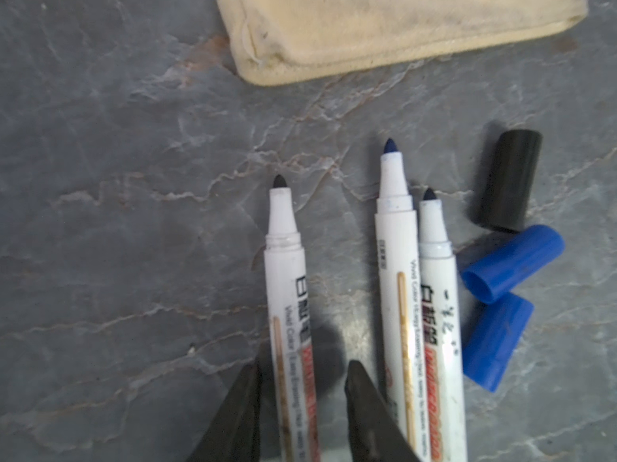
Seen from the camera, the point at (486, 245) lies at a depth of one hundred eleven millimetres.
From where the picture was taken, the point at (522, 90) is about one hundred ten millimetres away.
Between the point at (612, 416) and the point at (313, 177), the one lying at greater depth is the point at (612, 416).
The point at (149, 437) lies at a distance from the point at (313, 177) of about one hundred five millimetres.
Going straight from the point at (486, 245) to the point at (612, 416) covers ninety-nine millimetres.
